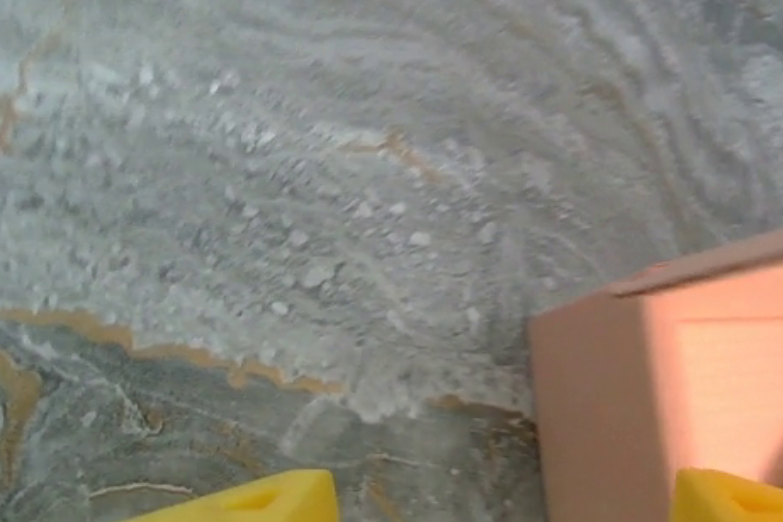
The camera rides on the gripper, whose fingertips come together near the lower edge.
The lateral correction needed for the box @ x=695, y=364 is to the right.
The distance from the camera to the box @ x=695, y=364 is 163 millimetres.
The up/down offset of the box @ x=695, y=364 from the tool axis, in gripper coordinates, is 23 millimetres down.
